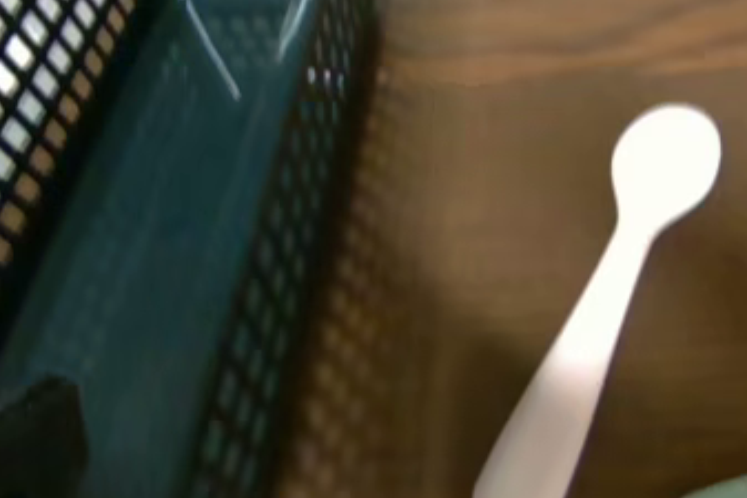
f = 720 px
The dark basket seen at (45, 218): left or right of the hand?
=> left
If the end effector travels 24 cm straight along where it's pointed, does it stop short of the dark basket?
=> No
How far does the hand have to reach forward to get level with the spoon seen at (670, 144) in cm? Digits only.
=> 16.2
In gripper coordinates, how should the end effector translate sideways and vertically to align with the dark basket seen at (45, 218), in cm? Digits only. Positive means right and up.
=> (-13.6, -5.1)
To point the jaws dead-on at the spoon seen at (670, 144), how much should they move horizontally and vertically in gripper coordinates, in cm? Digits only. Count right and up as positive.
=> (+8.8, -2.2)
